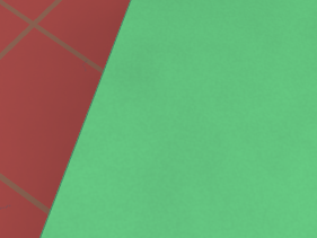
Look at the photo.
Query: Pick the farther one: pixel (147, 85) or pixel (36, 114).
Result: Pixel (36, 114)
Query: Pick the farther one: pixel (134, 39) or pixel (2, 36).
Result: Pixel (2, 36)
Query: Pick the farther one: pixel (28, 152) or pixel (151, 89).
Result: Pixel (28, 152)
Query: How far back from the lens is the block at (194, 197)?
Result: 5.2 inches
